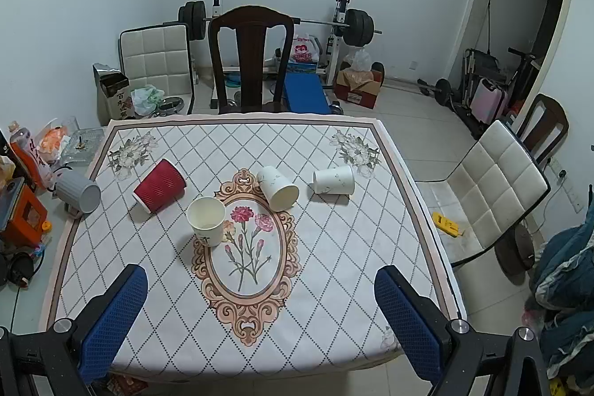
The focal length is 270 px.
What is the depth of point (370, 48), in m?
2.366
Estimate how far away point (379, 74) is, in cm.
217.0
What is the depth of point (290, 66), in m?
2.090
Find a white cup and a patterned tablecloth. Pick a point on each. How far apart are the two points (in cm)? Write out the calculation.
White cup: at (278, 188), depth ~ 57.6 cm
Patterned tablecloth: at (351, 287), depth ~ 50.6 cm
Difference across the image ~ 24.8 cm
Depth difference = 57.6 - 50.6 = 7.0 cm
Distance = sqrt(difference across the image**2 + depth difference**2) = sqrt(24.8**2 + 7.0**2) = 25.8 cm
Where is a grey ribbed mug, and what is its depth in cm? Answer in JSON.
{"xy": [79, 191], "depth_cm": 53.9}
